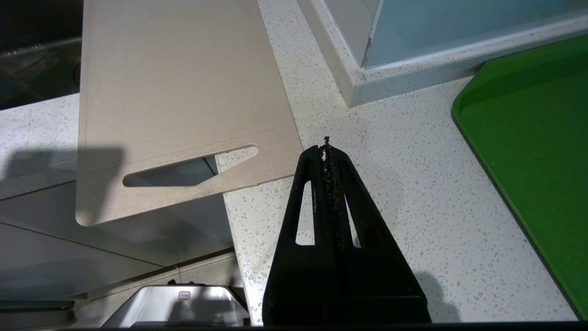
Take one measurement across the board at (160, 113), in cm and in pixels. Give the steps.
Physical size ≈ 25.1 cm
Opposite edges: (79, 113), (291, 113)
Apparent size = 291 - 79 = 212 px
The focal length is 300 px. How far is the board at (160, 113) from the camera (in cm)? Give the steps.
Depth = focal length * physical size / apparent size = 300 * 25.1 / 212 = 35.5 cm
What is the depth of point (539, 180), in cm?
31.2
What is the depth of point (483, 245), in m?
0.287
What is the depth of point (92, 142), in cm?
33.3
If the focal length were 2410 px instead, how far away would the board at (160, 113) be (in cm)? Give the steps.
Depth = focal length * physical size / apparent size = 2410 * 25.1 / 212 = 285.3 cm
